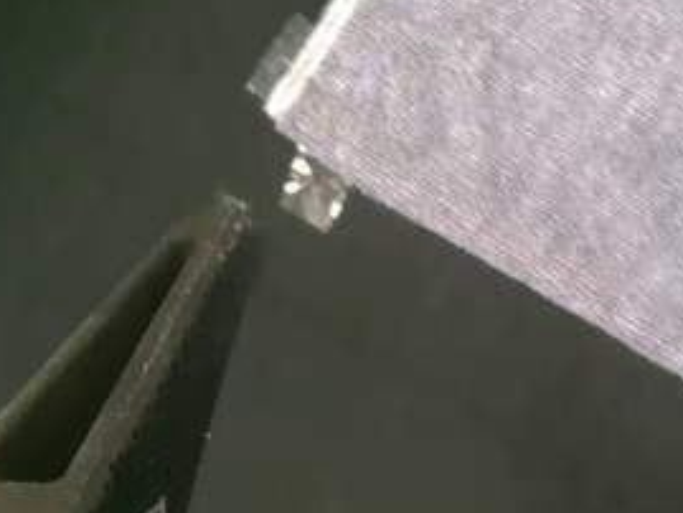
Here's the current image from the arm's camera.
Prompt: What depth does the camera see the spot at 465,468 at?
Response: 268 mm

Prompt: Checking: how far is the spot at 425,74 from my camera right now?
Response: 246 mm

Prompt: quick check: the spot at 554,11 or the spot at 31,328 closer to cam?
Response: the spot at 554,11

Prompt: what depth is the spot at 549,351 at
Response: 253 mm

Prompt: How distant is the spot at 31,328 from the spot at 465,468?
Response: 158 mm

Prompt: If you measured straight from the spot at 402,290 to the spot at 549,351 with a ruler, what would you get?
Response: 51 mm

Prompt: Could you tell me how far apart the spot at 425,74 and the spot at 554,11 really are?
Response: 42 mm

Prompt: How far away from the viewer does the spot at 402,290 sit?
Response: 265 mm

